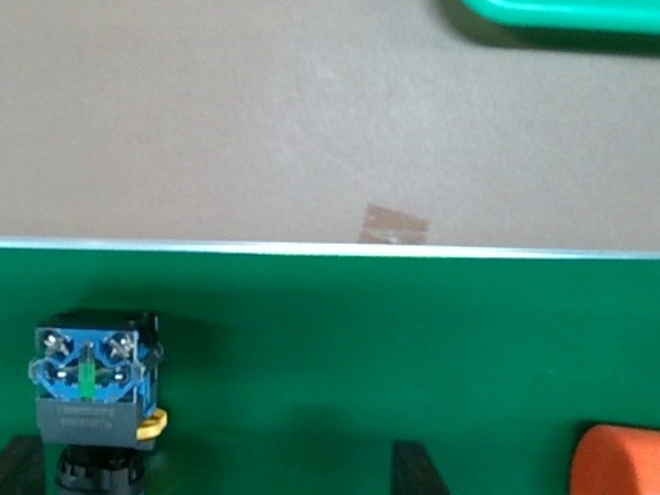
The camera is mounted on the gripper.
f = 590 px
Operator: Estimate the sideways and vertical offset of the orange cylinder located at (654, 494) from the gripper's line of sight.
A: 12.3 centimeters to the right; 1.4 centimeters down B: 12.3 centimeters to the left; 1.4 centimeters down
Robot: A: 12.3 centimeters to the right; 1.4 centimeters down
